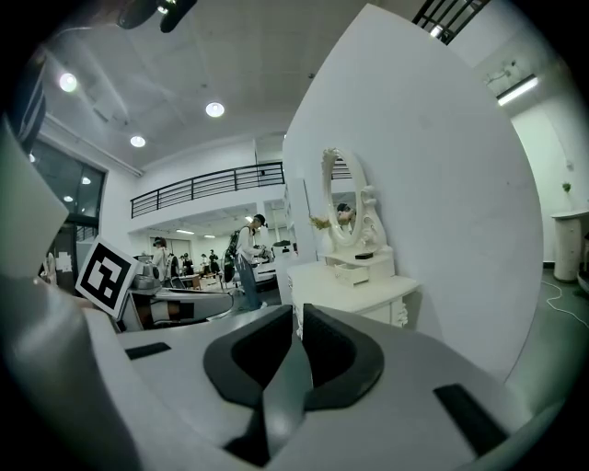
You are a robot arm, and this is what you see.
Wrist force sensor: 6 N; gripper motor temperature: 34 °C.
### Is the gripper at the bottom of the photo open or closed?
The gripper appears to be nearly closed, with only a narrow gap between its jaws.

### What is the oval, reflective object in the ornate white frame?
A vanity mirror.

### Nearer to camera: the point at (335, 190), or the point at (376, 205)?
The point at (376, 205).

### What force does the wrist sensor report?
The wrist force sensor reports 6 N.

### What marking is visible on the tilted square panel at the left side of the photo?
It bears a black-and-white square fiducial marker pattern.

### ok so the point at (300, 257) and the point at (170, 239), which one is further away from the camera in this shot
The point at (170, 239).

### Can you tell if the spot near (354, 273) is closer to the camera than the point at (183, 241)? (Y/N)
Y.

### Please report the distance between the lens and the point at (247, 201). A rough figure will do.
409 centimetres.

